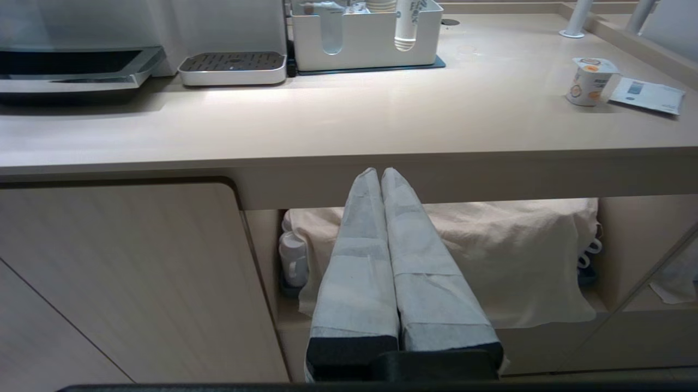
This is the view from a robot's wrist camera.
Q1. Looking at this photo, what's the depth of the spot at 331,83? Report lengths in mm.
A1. 653 mm

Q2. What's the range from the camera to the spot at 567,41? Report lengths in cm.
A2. 83.4 cm

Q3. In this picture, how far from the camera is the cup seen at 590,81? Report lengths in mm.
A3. 565 mm

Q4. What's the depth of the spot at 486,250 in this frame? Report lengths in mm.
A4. 811 mm

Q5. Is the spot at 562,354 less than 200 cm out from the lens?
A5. yes

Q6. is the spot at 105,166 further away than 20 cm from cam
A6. yes

